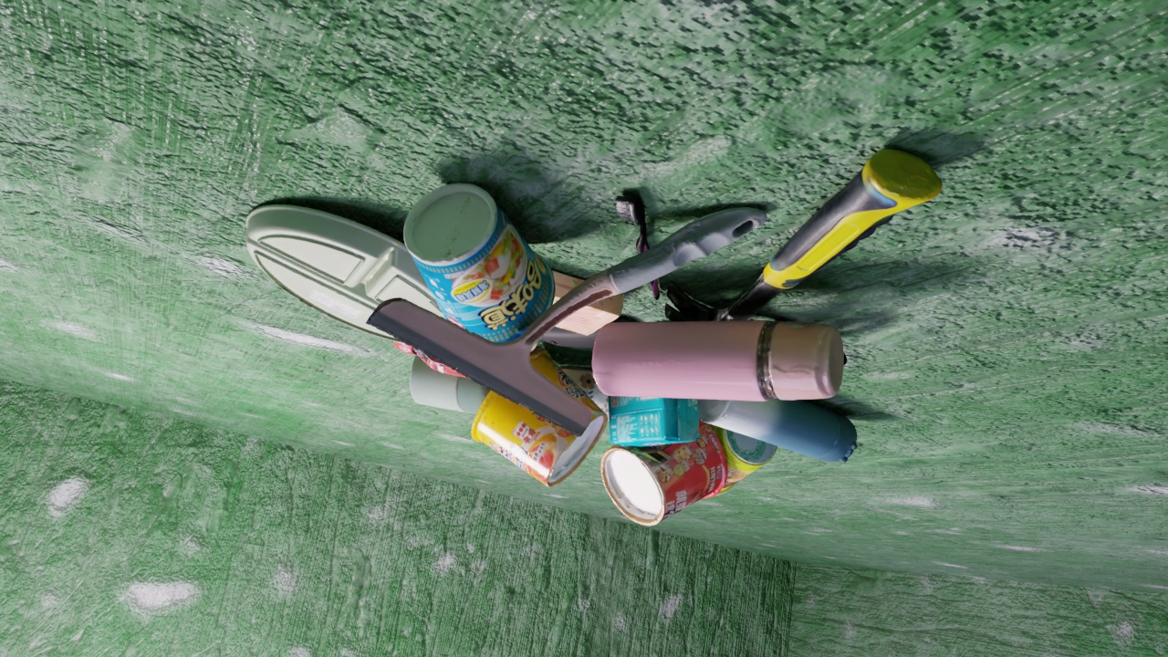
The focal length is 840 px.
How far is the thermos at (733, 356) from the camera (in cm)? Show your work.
Opposite edges: (592, 360), (844, 360)
Real size across the view ≈ 20.9 cm
Apparent size = 844 - 592 = 252 px
Distance from the camera = focal length · real size / apparent size = 840 · 20.9 / 252 = 69.7 cm
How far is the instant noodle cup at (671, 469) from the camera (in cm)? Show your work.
Opposite edges: (604, 487), (725, 456)
Real size across the view ≈ 15.9 cm
Apparent size = √((725 - 604)² + (487 - 456)²) = 125 px
Distance from the camera = focal length · real size / apparent size = 840 · 15.9 / 125 = 106.8 cm
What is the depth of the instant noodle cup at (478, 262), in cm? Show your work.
Opposite edges: (418, 201), (523, 331)
Real size across the view ≈ 12.7 cm
Apparent size = √((523 - 418)² + (331 - 201)²) = 167 px
Distance from the camera = focal length · real size / apparent size = 840 · 12.7 / 167 = 63.9 cm
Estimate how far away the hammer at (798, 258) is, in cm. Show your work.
Opposite edges: (674, 321), (925, 160)
Real size across the view ≈ 21.8 cm
Apparent size = √((925 - 674)² + (321 - 160)²) = 298 px
Distance from the camera = focal length · real size / apparent size = 840 · 21.8 / 298 = 61.4 cm
